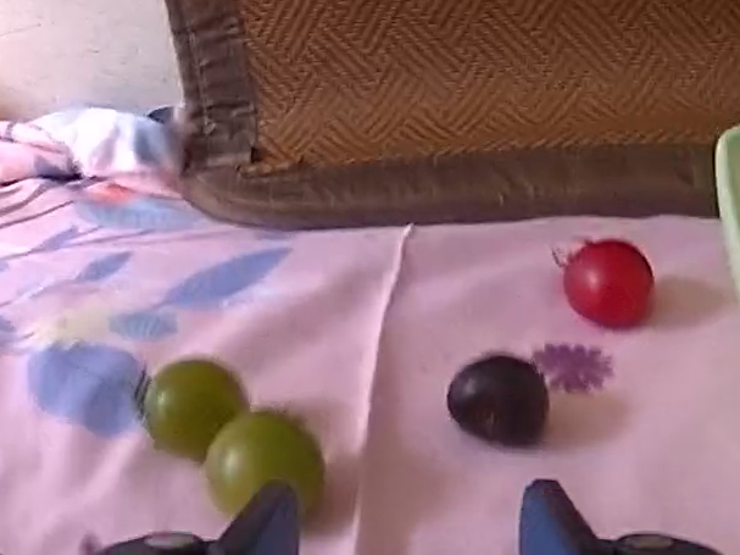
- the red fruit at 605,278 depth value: 266 millimetres
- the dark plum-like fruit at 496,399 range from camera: 220 millimetres
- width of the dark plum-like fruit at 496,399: 25 millimetres
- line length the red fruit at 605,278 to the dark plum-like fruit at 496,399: 66 millimetres
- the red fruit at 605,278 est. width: 27 millimetres
